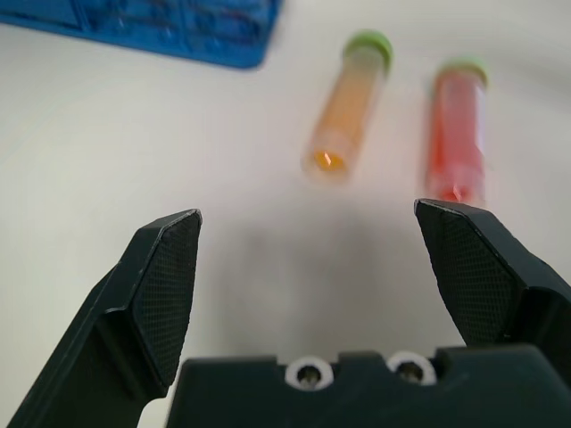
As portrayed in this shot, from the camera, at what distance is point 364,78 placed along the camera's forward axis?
218 millimetres

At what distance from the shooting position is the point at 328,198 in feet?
0.620

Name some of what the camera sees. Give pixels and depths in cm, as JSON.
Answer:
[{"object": "red-orange tube", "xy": [459, 130], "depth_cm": 19.9}, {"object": "yellow tube", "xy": [349, 104], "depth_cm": 20.6}]

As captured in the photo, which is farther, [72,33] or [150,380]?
[72,33]

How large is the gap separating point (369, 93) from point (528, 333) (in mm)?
180

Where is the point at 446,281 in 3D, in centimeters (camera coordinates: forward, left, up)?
(8.8, -4.1, -1.6)

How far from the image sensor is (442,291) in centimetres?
9.0

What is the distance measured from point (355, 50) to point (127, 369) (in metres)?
0.231

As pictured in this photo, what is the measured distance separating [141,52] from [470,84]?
0.706 feet

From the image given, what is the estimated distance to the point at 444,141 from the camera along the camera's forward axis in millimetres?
198

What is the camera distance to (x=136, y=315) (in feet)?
0.202

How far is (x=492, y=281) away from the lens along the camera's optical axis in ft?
0.224

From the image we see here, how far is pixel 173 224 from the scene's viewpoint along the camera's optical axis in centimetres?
8.4

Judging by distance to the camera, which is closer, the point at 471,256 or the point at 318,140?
the point at 471,256

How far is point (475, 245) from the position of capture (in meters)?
0.073

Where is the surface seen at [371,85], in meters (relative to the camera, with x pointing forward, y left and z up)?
(0.219, -0.056, 0.079)

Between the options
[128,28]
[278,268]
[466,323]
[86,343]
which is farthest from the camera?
[128,28]
